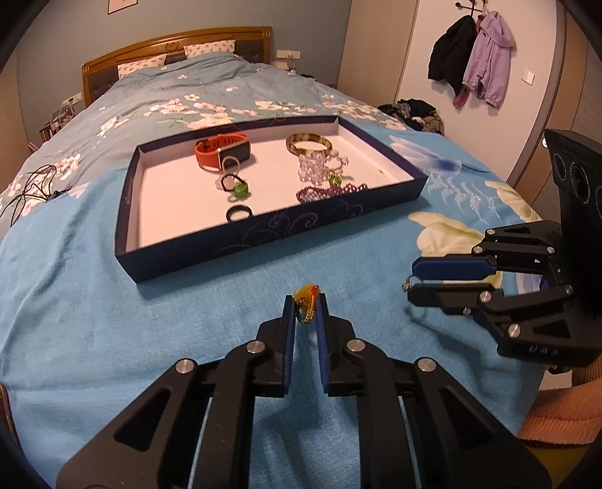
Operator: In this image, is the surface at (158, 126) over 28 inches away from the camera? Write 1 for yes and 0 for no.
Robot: 0
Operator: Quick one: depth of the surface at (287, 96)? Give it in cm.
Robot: 84.8 centimeters.
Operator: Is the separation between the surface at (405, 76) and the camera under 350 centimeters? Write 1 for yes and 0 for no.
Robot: 1
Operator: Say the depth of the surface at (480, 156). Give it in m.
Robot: 1.172 meters.
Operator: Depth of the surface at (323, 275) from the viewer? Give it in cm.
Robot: 16.4 centimeters.
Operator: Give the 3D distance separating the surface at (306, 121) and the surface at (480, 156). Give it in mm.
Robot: 1545 millimeters.
